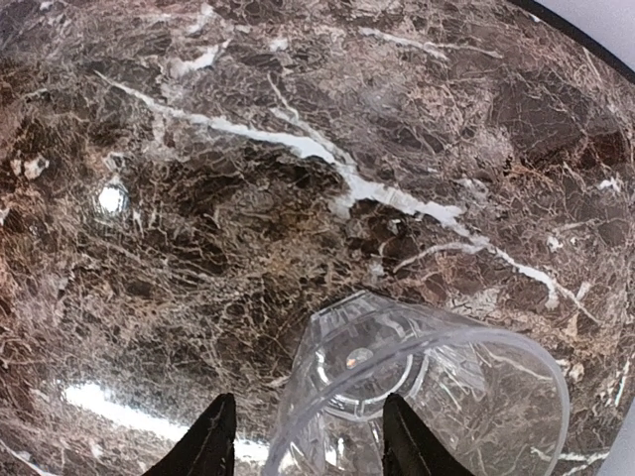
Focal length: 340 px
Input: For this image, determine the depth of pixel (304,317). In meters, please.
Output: The distance from the camera to pixel (304,317) is 0.150 meters.
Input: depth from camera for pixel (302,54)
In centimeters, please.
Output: The estimated depth of pixel (302,54) from the camera is 14.5 centimeters.
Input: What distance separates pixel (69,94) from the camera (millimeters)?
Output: In this image, the depth of pixel (69,94) is roughly 138 millimeters.
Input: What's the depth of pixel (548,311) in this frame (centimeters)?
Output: Pixel (548,311) is at a depth of 15.8 centimeters.
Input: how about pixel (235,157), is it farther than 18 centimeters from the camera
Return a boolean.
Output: False
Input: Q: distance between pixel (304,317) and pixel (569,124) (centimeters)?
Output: Taking depth into account, pixel (304,317) and pixel (569,124) are 18.9 centimeters apart.
